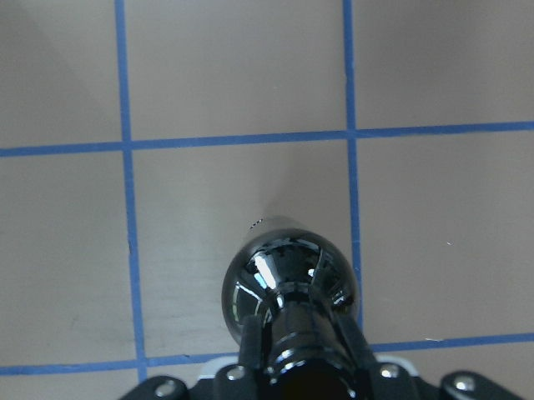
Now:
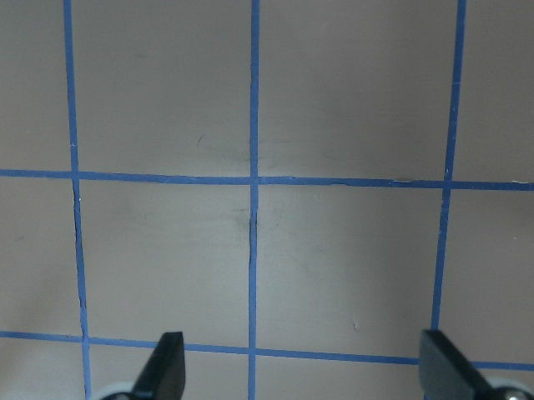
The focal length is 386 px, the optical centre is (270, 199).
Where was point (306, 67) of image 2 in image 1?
[190, 234]
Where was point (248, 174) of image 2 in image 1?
[134, 357]
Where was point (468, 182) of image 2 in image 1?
[380, 343]
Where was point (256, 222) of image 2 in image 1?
out of view
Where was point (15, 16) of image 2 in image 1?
out of view
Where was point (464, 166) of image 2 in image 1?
[373, 327]
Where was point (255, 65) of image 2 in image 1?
[132, 235]
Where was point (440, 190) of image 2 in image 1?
hidden
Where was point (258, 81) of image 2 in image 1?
[136, 252]
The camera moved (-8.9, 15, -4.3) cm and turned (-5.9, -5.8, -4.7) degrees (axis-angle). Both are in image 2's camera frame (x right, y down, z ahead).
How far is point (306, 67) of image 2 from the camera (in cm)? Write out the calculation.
Same point in image 1: (190, 234)
Lens distortion: small
Without the rotation = (190, 234) rotated by (5.9, 5.8, 4.7) degrees = (229, 189)
Shift in y = 189 − 67 = 122 px
Pixels from centre = 189 − 199 = -10 px
Depth = (focal length × move down − pixels from centre × move ahead) ÷ shift = (386 × 15 − (-10) × (-4.3)) ÷ 122 = (5790 − 43) ÷ 122 = 5747 ÷ 122 = 47.1 cm
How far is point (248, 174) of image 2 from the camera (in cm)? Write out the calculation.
Same point in image 1: (134, 357)
Lens distortion: small
Without the rotation = (134, 357) rotated by (5.9, 5.8, 4.7) degrees = (170, 299)
Shift in y = 299 − 174 = 125 px
Pixels from centre = 299 − 199 = 100 px
Depth = (focal length × move down − pixels from centre × move ahead) ÷ shift = (386 × 15 − 100 × (-4.3)) ÷ 125 = (5790 − (-430)) ÷ 125 = 6220 ÷ 125 = 49.8 cm
